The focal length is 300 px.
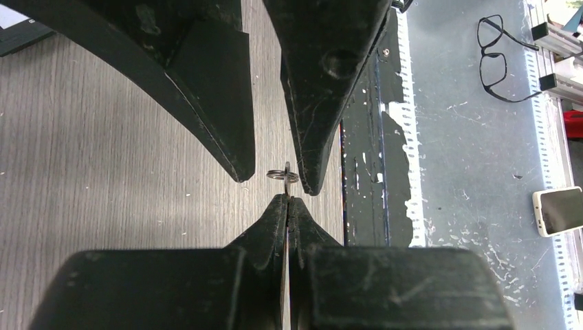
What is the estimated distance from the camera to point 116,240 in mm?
241

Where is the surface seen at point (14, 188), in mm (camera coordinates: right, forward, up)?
(-205, 218, -17)

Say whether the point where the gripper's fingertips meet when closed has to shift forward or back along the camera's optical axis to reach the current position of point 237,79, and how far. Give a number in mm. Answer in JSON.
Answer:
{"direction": "back", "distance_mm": 34}

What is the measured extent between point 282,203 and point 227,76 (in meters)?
0.057

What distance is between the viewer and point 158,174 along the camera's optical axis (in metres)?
0.263

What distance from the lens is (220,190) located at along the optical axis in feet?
0.938

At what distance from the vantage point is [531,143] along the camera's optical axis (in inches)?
21.84

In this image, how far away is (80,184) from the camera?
23.6 cm

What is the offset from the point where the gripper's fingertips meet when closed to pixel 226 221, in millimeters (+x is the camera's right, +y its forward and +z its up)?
(-59, 135, -35)

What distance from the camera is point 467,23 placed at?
52.0cm

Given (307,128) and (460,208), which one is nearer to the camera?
(307,128)

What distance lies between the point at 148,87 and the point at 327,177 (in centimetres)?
27.4

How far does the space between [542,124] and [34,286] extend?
80.0 cm

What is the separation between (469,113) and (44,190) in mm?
556

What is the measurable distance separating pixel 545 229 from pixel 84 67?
0.700 m

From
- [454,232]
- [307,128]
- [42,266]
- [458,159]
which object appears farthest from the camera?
[458,159]

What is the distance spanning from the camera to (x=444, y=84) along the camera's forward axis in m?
0.464

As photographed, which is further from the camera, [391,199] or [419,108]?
[419,108]

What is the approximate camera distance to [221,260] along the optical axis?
0.034 m

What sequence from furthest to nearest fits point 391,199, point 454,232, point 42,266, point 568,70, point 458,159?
point 568,70
point 458,159
point 454,232
point 391,199
point 42,266

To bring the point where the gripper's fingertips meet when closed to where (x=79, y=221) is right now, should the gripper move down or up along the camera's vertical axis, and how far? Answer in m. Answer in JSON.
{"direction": "down", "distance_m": 0.025}

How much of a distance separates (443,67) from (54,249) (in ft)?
1.761

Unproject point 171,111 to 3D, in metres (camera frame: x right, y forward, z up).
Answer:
(-0.038, 0.094, 0.017)

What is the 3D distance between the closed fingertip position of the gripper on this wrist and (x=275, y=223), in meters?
0.046

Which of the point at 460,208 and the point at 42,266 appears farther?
the point at 460,208

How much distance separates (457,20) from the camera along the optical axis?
50.7 centimetres

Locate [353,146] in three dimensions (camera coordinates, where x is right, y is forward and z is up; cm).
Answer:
(7.7, 36.7, 2.4)
